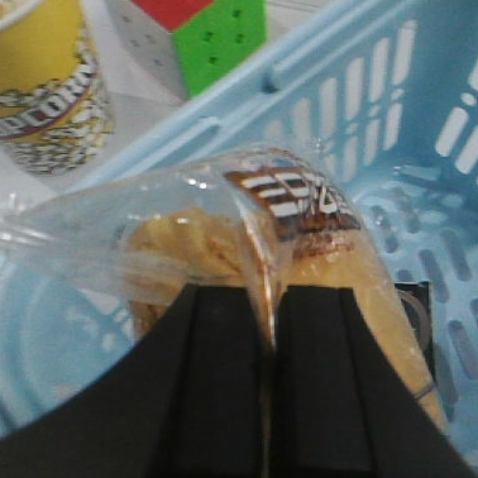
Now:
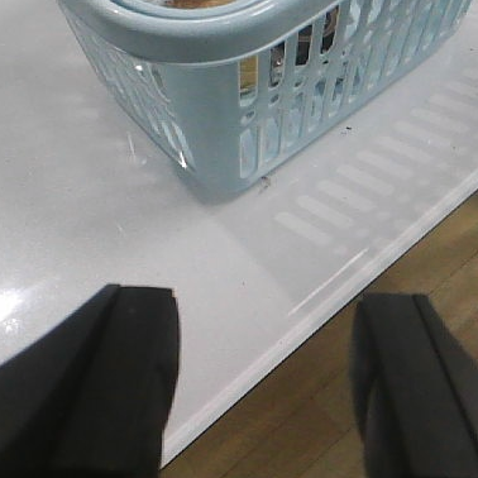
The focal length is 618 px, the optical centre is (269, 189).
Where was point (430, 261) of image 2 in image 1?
hidden
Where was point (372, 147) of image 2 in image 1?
out of view
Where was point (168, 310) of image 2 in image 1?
on the gripper
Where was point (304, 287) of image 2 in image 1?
out of view
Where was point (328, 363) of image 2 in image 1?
hidden
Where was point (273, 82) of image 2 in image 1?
out of view
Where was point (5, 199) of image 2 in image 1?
out of view
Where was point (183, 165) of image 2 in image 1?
out of view
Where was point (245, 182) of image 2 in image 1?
out of view
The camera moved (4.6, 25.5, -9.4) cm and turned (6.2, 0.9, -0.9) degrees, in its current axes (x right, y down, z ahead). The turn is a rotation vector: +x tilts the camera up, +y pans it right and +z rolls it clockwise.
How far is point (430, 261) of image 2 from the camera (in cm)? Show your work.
Same point in image 1: hidden, so can't triangulate
Estimated depth: about 126.1 cm
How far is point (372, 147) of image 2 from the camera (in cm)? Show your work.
Same point in image 1: out of view, so can't triangulate
Estimated depth: about 44.6 cm
